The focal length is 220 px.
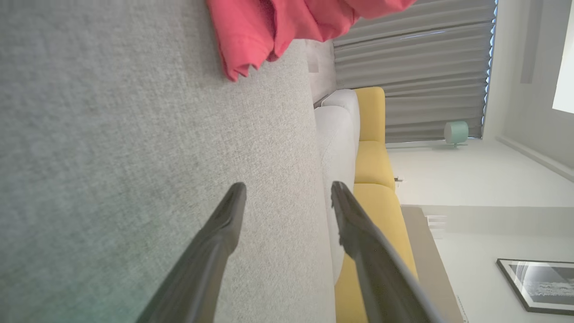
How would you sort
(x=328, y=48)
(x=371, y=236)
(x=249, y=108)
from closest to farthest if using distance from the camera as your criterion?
(x=371, y=236) < (x=249, y=108) < (x=328, y=48)

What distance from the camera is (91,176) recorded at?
78 mm

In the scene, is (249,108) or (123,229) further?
(249,108)

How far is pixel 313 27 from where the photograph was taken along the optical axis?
0.596ft

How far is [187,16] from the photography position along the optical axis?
4.47 inches

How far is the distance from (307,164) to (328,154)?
449 mm

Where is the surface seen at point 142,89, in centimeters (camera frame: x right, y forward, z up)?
(-6.3, 9.4, 3.6)

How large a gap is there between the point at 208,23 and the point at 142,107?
7.0 cm

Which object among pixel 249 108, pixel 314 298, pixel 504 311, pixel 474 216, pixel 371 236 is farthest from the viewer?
pixel 474 216

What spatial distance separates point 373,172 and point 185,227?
1904mm

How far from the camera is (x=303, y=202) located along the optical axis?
0.27 m

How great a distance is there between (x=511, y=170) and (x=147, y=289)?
10.473 feet

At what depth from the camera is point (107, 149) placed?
0.08m

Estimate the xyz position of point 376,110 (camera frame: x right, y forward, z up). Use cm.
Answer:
(107.4, 264.8, 74.0)

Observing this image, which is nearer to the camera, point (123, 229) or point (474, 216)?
point (123, 229)

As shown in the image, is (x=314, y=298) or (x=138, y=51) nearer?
(x=138, y=51)

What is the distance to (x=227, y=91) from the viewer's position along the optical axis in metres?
0.14

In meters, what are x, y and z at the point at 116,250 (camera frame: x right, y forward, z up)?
(-0.069, 0.086, -0.032)

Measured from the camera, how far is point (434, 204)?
1853 mm

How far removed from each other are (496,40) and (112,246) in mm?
4120

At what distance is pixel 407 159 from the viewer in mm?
2850

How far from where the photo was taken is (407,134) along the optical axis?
11.334 ft

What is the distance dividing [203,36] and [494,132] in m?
4.26
